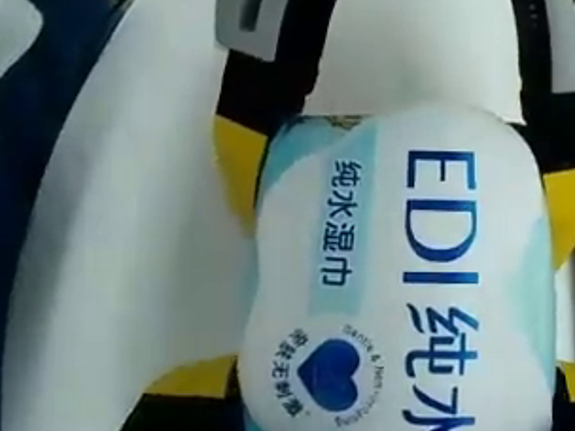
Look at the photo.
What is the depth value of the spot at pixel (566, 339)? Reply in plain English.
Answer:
The camera is separated from the spot at pixel (566, 339) by 12.1cm.
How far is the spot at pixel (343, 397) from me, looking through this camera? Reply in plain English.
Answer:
The camera's distance to the spot at pixel (343, 397) comes out to 7.5cm.
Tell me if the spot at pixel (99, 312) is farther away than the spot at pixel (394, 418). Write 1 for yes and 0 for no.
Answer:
1
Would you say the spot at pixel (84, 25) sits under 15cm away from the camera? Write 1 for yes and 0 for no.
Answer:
0
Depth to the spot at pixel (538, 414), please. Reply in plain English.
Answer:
Measured from the camera, the spot at pixel (538, 414) is 6.5cm away.
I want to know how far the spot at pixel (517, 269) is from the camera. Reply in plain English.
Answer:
In camera coordinates, the spot at pixel (517, 269) has a depth of 7.8cm.
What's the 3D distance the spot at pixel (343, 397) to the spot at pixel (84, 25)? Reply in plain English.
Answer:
Going straight from the spot at pixel (343, 397) to the spot at pixel (84, 25) covers 26.6cm.
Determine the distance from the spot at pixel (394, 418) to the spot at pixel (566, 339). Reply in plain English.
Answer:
The segment joining the spot at pixel (394, 418) and the spot at pixel (566, 339) has a length of 10.0cm.
